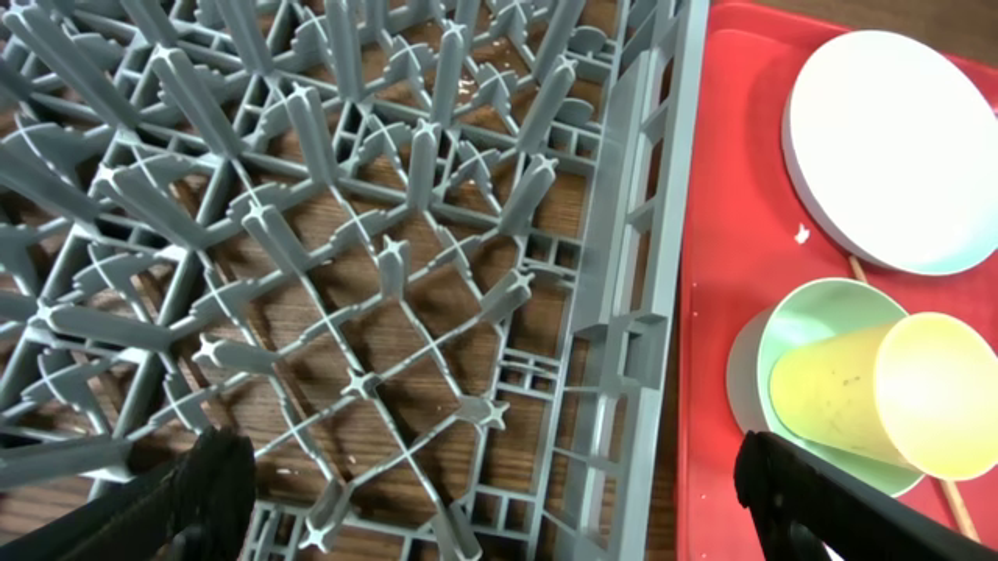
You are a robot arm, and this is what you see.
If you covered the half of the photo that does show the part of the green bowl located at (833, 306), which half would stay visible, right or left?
left
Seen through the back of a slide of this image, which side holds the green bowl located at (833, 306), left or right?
left
